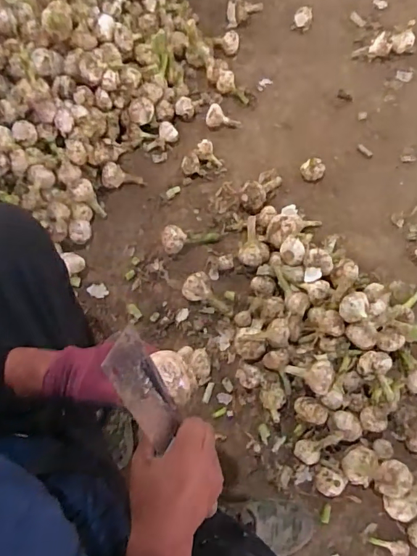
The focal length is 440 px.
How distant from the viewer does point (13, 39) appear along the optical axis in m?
1.047

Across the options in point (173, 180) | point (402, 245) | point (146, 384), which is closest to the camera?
point (146, 384)

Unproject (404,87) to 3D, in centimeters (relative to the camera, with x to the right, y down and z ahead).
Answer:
(55.7, -53.2, 128.4)

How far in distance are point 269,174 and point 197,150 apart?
0.191m

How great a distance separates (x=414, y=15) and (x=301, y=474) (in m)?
1.387

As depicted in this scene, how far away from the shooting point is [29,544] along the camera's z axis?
331mm

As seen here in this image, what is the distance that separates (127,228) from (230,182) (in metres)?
0.284

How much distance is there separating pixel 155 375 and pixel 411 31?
132.6 centimetres

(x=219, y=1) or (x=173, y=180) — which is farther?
(x=219, y=1)

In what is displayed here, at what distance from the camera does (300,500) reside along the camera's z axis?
79.3 centimetres

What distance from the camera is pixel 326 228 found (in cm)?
107.9

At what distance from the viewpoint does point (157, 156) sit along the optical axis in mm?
1180

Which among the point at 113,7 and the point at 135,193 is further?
the point at 113,7

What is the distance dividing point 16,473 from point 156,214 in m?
0.806

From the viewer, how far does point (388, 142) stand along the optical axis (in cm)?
119.5

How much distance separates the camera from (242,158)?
46.29 inches

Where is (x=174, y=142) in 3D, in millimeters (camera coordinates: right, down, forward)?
(-87, -348, 1195)

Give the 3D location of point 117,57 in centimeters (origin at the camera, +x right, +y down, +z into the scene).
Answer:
(-22.7, -54.5, 116.7)

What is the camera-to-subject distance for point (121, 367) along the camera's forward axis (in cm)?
37.3

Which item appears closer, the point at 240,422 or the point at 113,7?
the point at 240,422

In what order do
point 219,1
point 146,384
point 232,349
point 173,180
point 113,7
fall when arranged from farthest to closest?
1. point 219,1
2. point 113,7
3. point 173,180
4. point 232,349
5. point 146,384

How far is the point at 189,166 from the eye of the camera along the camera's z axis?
1.144 m

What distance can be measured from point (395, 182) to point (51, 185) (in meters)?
0.842
